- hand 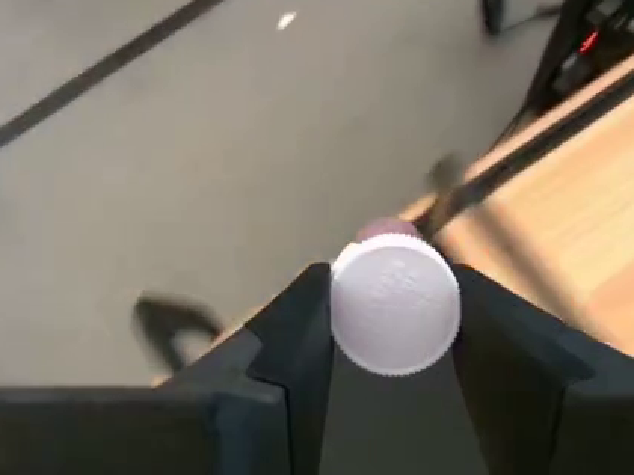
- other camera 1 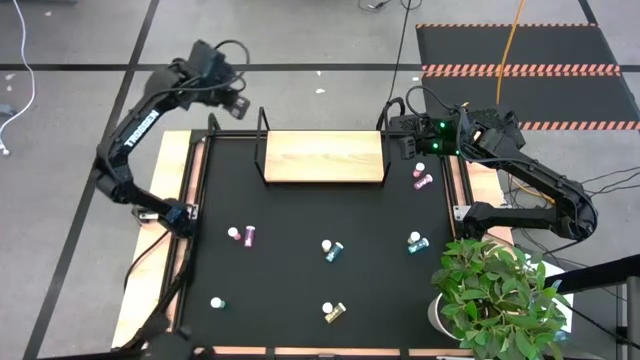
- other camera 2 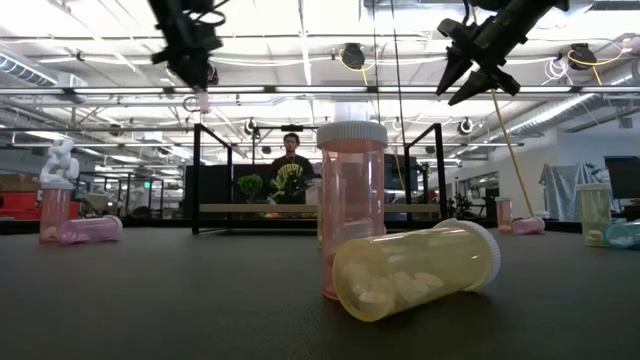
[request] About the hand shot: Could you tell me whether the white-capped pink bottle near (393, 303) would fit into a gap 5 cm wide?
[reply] yep
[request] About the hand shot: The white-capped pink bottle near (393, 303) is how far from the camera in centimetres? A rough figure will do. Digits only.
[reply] 9
